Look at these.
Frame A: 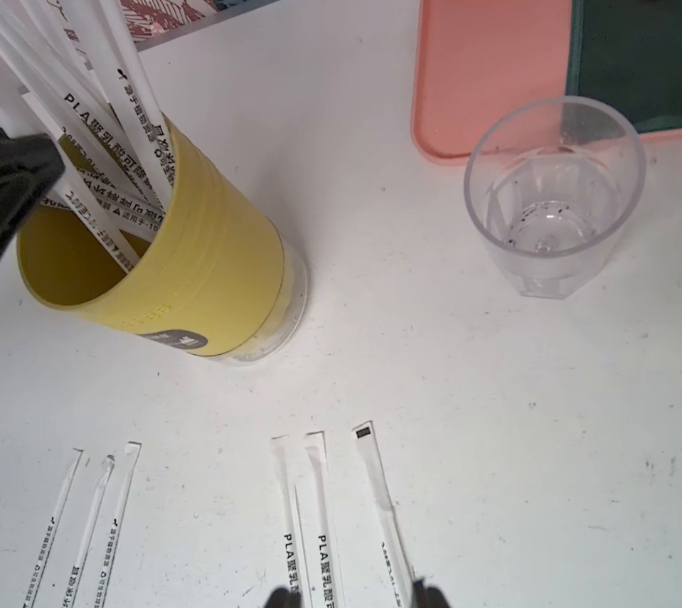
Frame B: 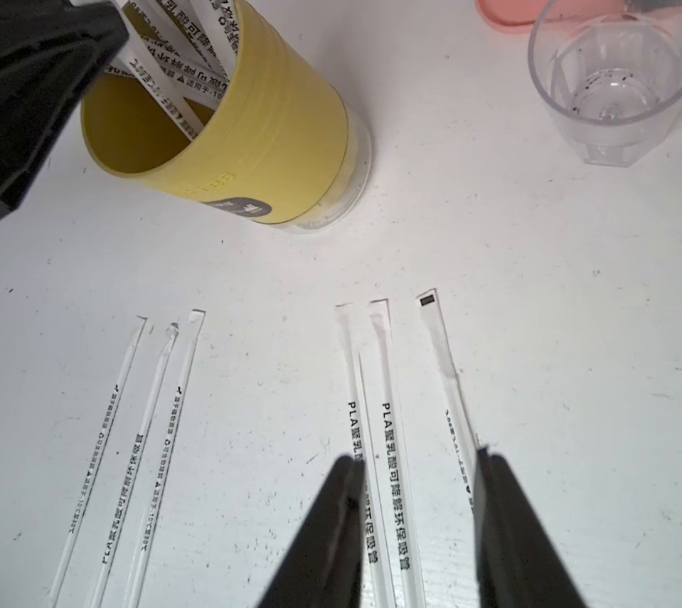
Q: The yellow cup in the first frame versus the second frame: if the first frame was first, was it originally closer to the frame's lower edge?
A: yes
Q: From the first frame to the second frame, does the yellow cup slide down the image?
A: no
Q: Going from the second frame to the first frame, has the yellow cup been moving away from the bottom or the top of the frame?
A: the top
